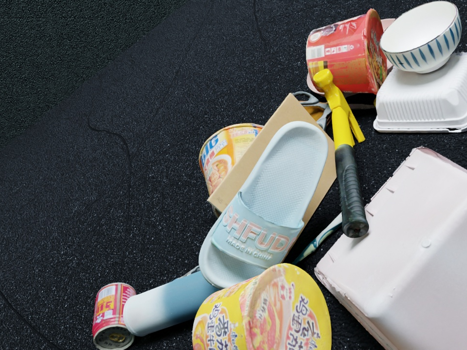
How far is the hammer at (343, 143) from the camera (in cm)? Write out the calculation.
Edges: (327, 68), (362, 236)
True size across the view ≈ 24.4 cm
Size in pixels = √((362 − 327)² + (236 − 68)²) = 172 px
Focal length ≈ 450 px
Depth = focal length × true size ÷ size in pixels = 450 × 24.4 ÷ 172 = 63.8 cm
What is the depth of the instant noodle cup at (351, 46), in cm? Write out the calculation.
Edges: (370, 8), (370, 93)
True size across the view ≈ 14.4 cm
Size in pixels = 93 − 8 = 85 px
Depth = focal length × true size ÷ size in pixels = 450 × 14.4 ÷ 85 = 76.2 cm
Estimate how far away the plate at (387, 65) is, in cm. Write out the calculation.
Edges: (306, 85), (394, 20)
True size across the view ≈ 22.4 cm
Size in pixels = √((394 − 306)² + (85 − 20)²) = 109 px
Depth = focal length × true size ÷ size in pixels = 450 × 22.4 ÷ 109 = 92.5 cm
